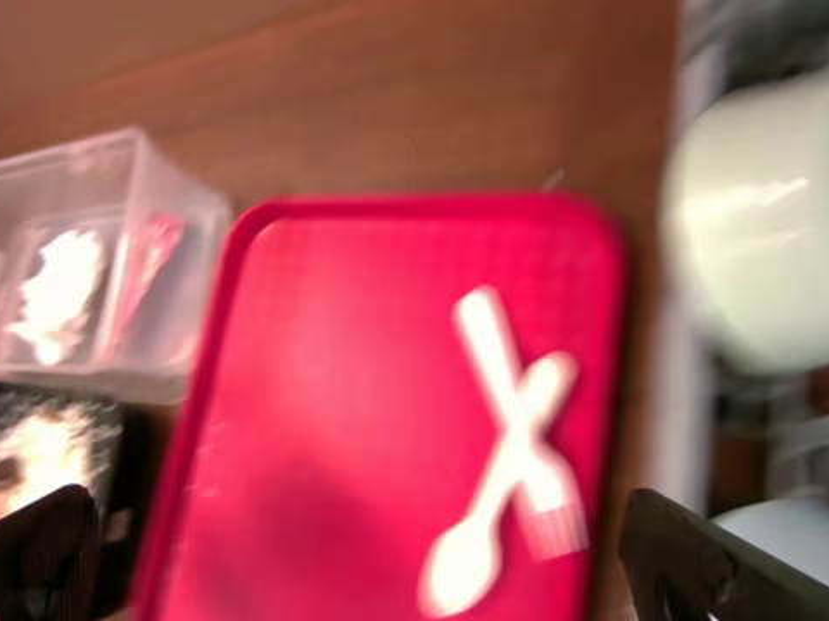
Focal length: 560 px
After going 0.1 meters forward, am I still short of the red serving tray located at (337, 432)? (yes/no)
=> yes
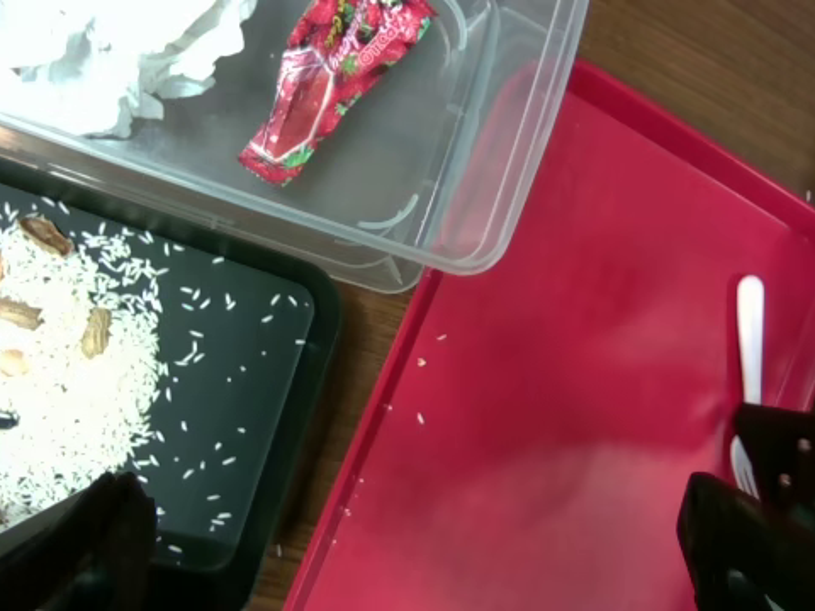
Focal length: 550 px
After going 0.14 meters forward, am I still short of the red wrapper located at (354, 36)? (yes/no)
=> yes
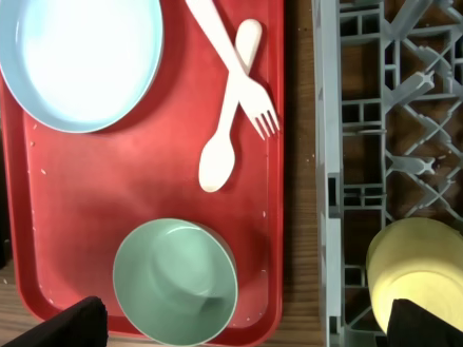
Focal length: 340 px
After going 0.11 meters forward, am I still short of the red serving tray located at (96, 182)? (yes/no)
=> yes
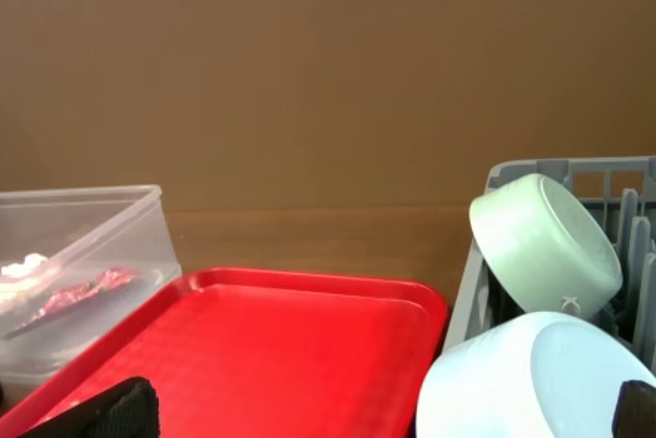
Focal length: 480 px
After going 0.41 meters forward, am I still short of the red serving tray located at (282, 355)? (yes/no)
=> no
